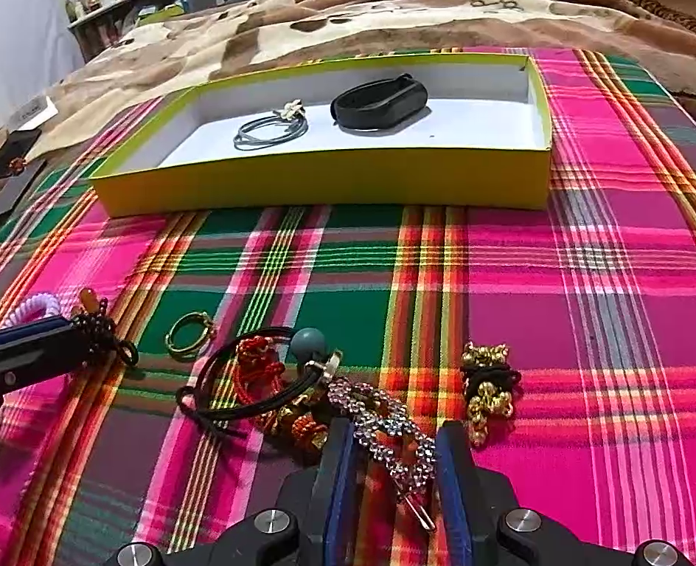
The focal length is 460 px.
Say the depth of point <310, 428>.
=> Estimated at 5.2 in.
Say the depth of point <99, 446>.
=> Estimated at 6.1 in.
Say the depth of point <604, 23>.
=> Estimated at 25.5 in.
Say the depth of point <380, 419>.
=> Estimated at 5.1 in.
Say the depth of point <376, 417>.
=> Estimated at 5.1 in.
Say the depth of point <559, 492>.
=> Estimated at 4.4 in.
